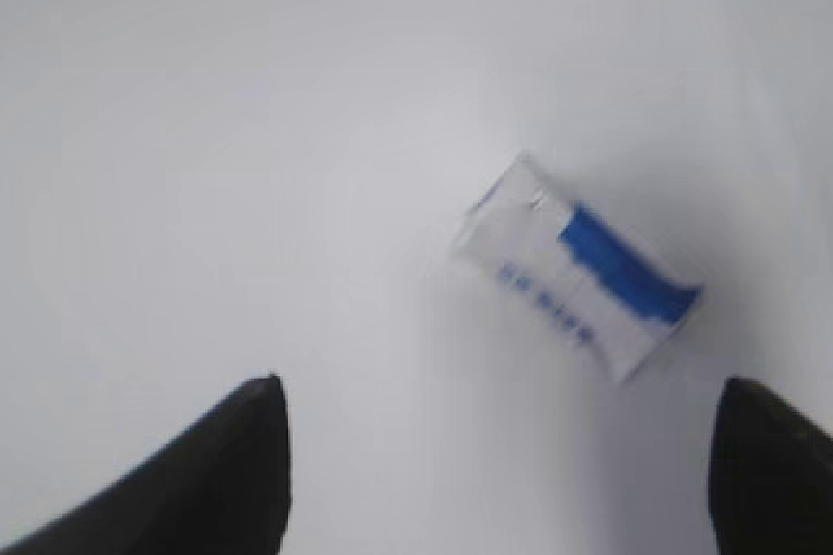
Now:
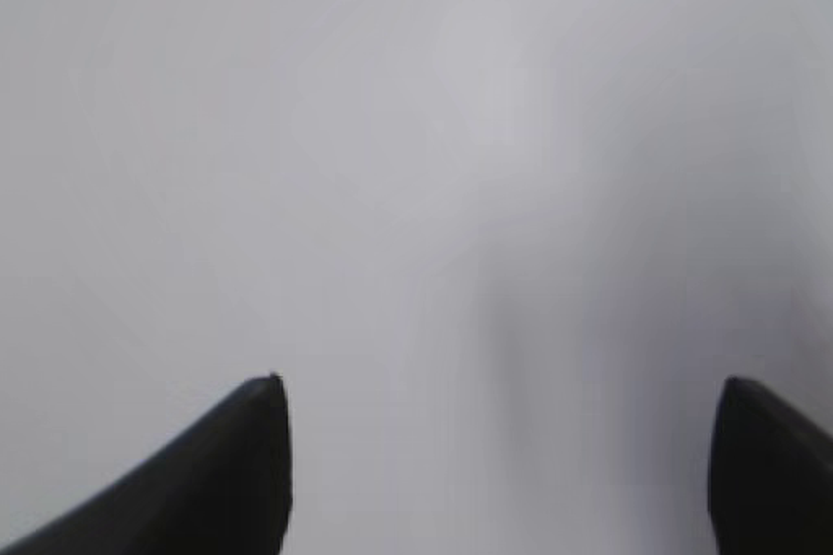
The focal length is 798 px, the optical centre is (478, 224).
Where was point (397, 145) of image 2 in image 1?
out of view
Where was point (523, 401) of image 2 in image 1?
out of view
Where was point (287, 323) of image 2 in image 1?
out of view
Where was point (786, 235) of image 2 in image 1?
out of view
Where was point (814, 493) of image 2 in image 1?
on the gripper
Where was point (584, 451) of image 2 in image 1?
out of view
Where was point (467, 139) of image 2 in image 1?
out of view
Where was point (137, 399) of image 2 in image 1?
out of view
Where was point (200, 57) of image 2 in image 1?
out of view
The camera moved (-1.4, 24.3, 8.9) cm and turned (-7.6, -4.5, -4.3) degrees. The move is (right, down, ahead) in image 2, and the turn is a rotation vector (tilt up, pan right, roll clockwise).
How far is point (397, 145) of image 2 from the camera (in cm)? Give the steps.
Match in image 1: out of view, so can't triangulate
Depth ~ 27.6 cm
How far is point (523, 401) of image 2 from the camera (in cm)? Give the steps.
Match in image 1: out of view, so can't triangulate
Depth ~ 27.6 cm
